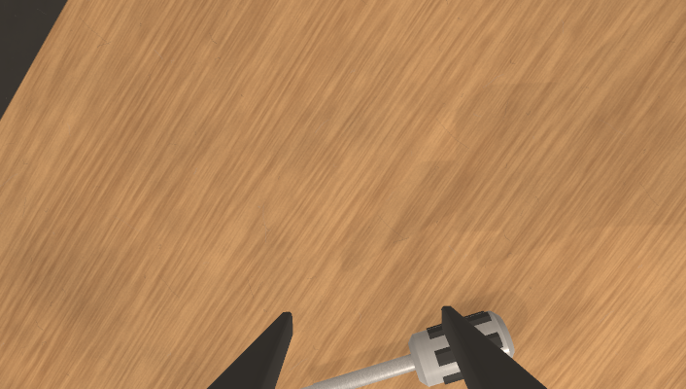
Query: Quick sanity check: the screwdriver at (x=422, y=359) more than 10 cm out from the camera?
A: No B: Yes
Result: B
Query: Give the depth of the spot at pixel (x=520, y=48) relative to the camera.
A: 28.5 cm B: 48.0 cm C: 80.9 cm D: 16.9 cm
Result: D
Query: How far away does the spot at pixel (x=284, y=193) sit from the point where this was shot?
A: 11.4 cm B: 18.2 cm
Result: B
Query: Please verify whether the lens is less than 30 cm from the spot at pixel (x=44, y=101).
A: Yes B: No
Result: A
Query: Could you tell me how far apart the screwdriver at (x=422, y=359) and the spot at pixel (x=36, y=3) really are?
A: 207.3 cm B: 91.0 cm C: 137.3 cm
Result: C
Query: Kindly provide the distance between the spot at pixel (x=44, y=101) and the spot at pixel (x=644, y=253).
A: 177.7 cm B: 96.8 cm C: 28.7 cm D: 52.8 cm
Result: C
